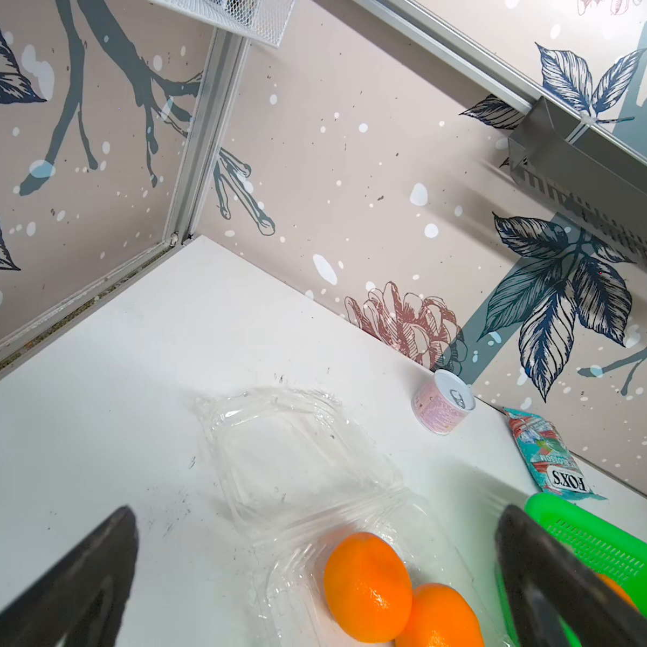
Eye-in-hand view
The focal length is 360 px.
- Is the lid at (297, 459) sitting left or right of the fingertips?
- My answer: left.
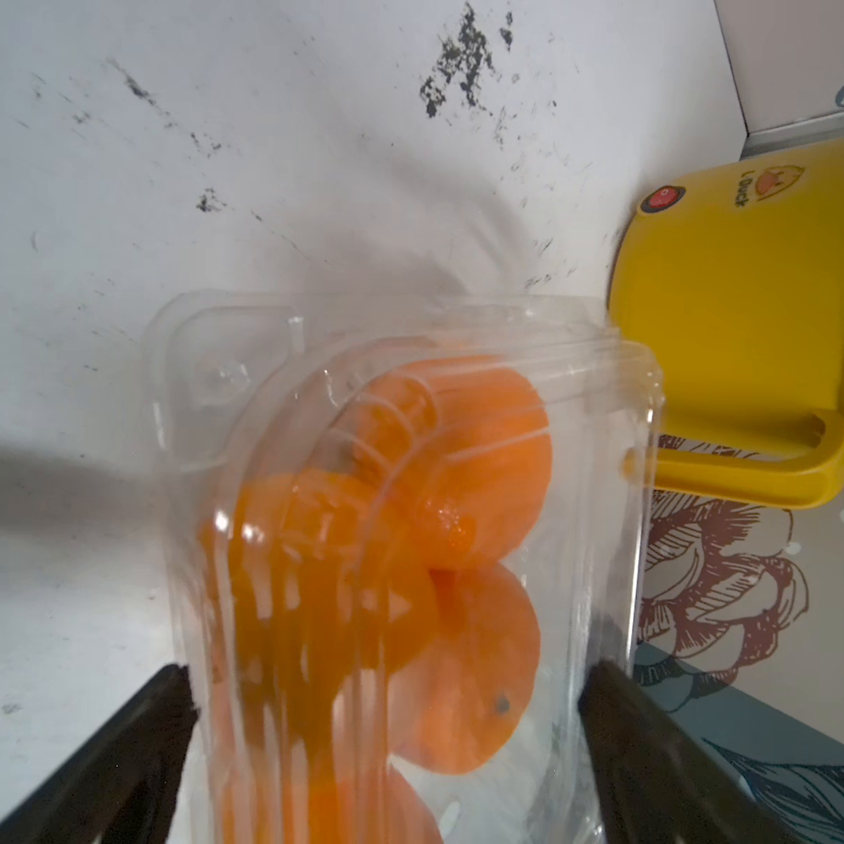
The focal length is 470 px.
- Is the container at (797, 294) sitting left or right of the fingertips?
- My answer: right.
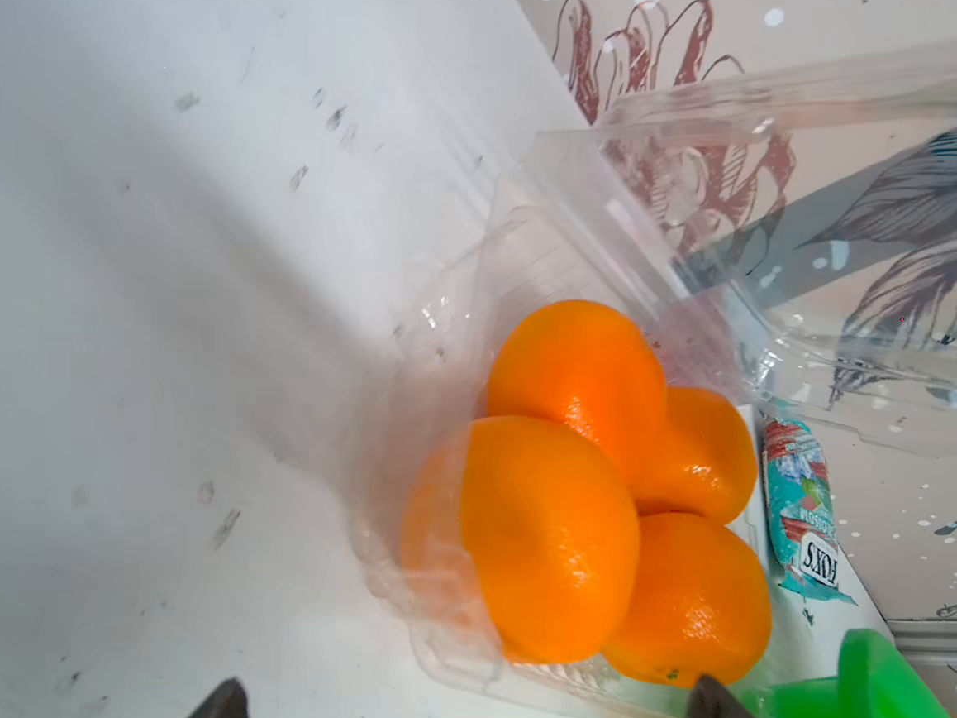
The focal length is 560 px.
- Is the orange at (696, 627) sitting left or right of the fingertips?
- My answer: right.
